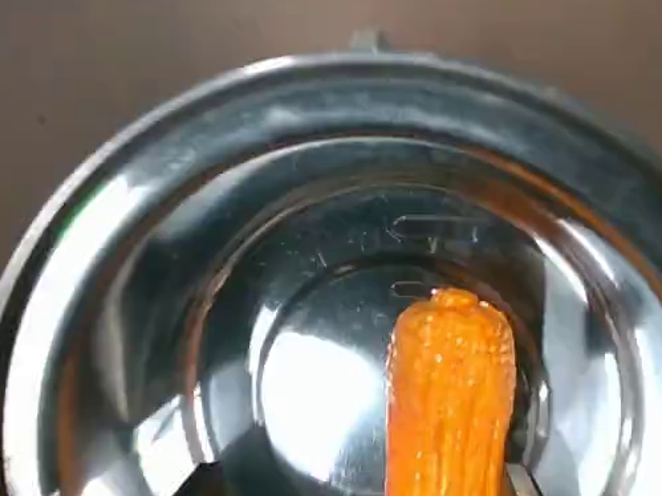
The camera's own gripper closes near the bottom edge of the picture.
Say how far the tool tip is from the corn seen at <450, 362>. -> 42 millimeters in a straight line.
